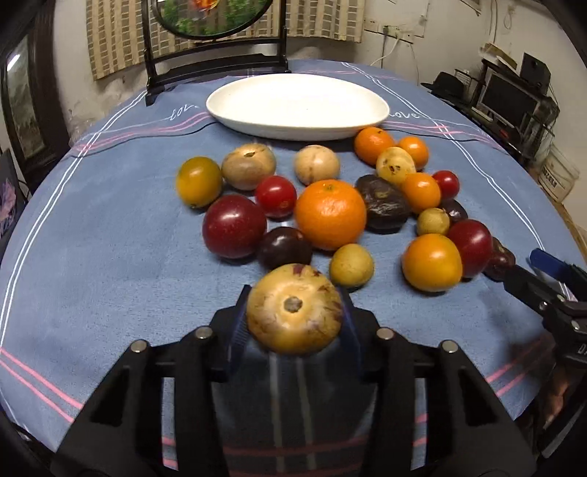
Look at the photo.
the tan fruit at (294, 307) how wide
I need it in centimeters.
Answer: 4.3 cm.
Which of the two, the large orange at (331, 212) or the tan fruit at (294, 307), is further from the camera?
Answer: The large orange.
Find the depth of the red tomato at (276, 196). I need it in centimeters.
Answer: 14.8 cm.
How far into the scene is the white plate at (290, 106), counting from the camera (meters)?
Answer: 0.296 m.
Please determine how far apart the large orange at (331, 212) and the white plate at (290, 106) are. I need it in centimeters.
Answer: 24.7 cm.
